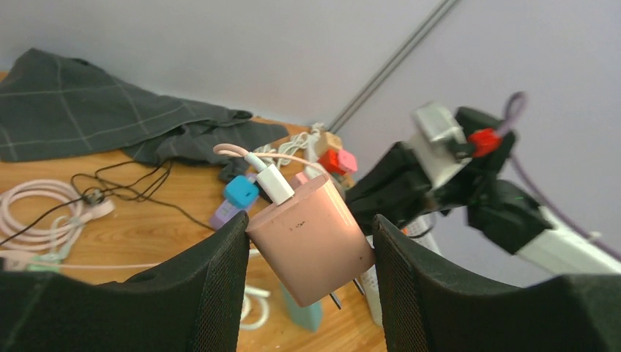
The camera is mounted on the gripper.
Depth to the spot at [215, 159], please. A rough figure will do. -> 62 cm
Depth to the spot at [154, 258], please. A rough figure will do. -> 49 cm
Depth to the spot at [529, 130], please. A rough figure will do. -> 74 cm
Depth to the spot at [121, 225], please. A rough figure will do. -> 49 cm
Depth to the spot at [53, 163], please. A rough figure will do. -> 48 cm
Depth to the spot at [476, 302], please. A rough figure will do. -> 5 cm
